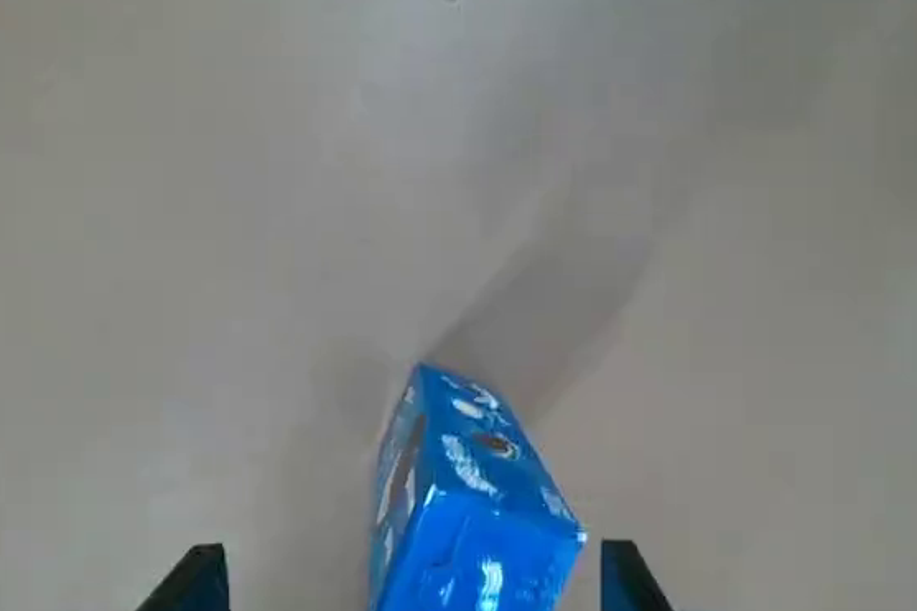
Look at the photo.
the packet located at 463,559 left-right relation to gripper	Right.
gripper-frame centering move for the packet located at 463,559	Right: 11 millimetres and down: 22 millimetres.
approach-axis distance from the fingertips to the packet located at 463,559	36 millimetres.
